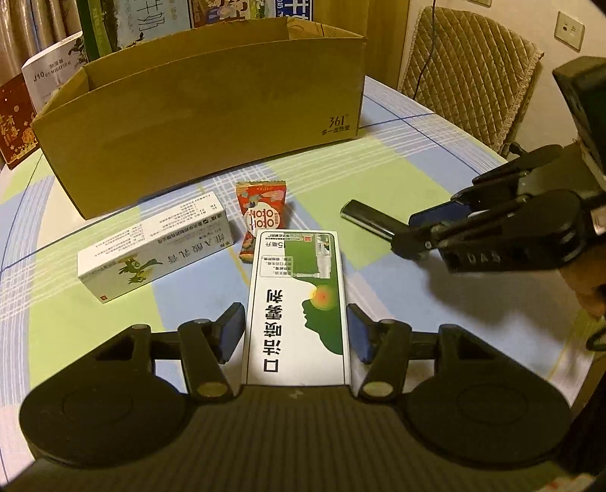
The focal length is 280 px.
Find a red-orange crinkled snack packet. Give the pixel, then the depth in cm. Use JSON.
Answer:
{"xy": [261, 212], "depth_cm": 21.7}

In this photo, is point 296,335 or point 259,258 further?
point 259,258

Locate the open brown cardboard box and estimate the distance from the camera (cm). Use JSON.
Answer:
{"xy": [212, 114], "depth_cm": 23.1}

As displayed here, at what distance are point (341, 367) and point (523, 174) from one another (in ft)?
0.561

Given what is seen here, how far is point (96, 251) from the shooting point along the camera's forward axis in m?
0.174

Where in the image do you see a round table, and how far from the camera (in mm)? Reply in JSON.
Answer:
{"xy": [398, 151], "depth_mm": 315}

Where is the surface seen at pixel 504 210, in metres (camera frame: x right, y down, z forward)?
(0.114, -0.016, 0.123)

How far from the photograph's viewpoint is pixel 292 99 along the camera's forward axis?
0.254 metres

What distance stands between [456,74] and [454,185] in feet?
2.113

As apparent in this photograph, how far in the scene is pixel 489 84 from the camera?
22.09 inches

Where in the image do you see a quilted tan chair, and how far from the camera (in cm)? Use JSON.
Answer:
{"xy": [470, 76], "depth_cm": 60.4}

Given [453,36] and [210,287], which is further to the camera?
[453,36]

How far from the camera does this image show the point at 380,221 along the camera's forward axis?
22.6cm

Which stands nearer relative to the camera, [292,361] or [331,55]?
[292,361]

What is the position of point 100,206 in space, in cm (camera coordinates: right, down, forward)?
(-20.5, -3.6, 24.4)

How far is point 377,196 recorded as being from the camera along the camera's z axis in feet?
0.865

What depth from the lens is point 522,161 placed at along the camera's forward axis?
15.3 centimetres

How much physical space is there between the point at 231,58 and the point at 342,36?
0.471 feet

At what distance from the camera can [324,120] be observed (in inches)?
11.45

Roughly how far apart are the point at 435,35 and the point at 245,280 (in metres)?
0.913

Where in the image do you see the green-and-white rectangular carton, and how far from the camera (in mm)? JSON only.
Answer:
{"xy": [297, 299], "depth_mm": 155}

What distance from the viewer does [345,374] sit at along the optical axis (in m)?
0.128
